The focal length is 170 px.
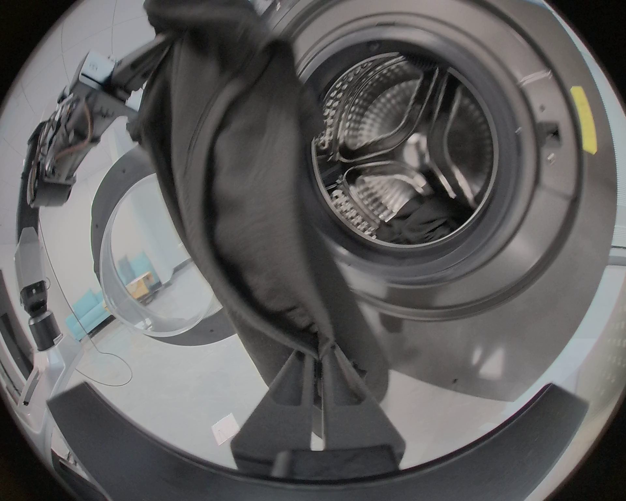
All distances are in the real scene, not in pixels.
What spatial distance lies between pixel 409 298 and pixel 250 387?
0.54 meters

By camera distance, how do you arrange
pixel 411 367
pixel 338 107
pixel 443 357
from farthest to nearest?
pixel 338 107
pixel 411 367
pixel 443 357

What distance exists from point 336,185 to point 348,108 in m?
0.24

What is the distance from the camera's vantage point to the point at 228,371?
49.6 centimetres

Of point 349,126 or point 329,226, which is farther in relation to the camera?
point 349,126

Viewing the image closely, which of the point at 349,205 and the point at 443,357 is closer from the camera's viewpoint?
the point at 443,357

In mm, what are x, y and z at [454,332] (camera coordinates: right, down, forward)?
(200, 119, 183)

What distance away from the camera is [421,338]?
0.766 ft

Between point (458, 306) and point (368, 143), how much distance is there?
0.44 metres

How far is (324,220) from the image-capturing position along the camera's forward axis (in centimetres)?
31.4

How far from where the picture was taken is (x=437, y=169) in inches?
12.46

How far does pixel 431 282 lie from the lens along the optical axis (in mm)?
186

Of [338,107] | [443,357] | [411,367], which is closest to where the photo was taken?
[443,357]

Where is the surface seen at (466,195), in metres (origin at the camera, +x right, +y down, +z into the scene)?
(0.351, -0.125, 0.297)

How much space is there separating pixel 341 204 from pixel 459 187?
12.71 inches

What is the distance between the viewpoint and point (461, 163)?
0.909 feet

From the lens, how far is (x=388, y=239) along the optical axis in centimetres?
32.8

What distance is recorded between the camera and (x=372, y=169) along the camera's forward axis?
0.45 m

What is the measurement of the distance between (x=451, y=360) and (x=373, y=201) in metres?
0.45

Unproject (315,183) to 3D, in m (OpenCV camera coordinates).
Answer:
(0.003, -0.129, 0.316)

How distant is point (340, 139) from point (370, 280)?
0.44 metres

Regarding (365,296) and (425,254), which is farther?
(365,296)

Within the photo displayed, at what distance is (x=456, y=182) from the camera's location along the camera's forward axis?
0.984ft
